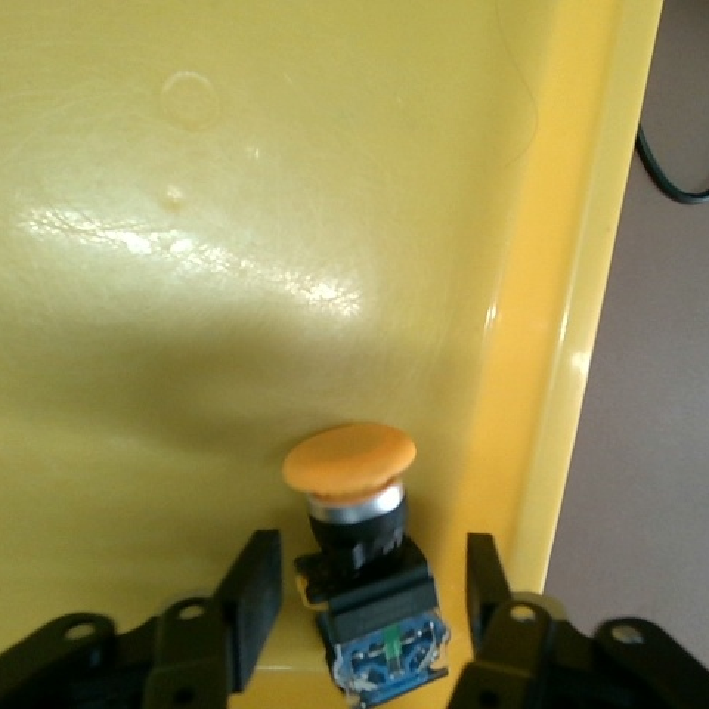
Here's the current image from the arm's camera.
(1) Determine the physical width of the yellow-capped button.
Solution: approximately 0.038 m
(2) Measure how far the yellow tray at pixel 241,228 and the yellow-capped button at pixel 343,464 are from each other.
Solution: approximately 0.077 m
